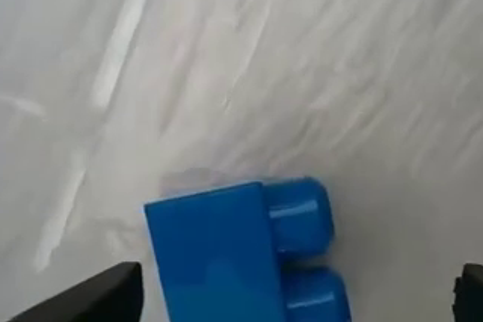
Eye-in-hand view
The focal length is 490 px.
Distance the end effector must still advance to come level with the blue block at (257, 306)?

~3.9cm

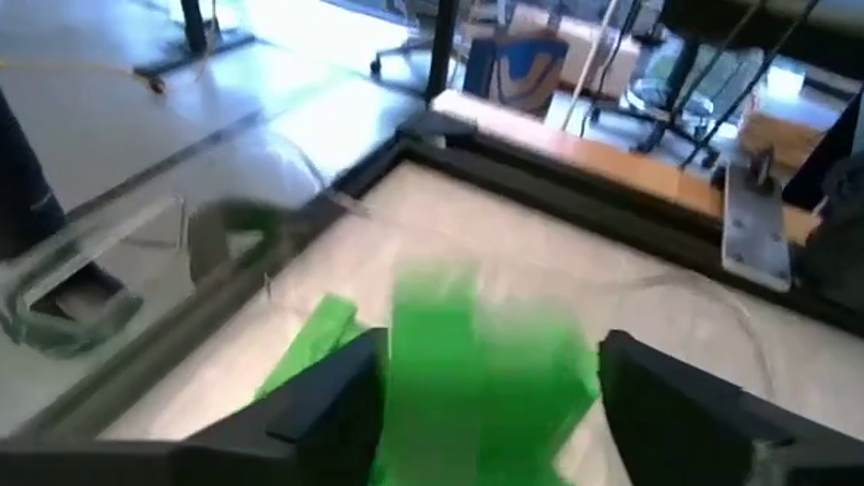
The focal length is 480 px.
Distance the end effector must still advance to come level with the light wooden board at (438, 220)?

~27.3cm

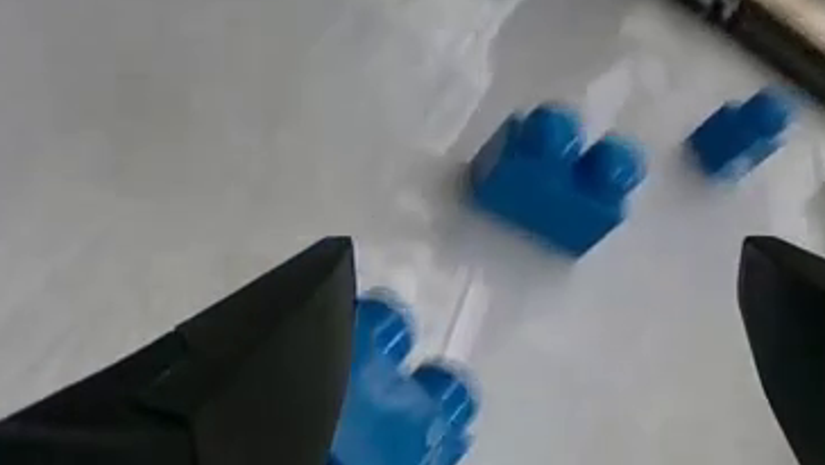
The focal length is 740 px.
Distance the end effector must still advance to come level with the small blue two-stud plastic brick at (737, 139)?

~31.3cm

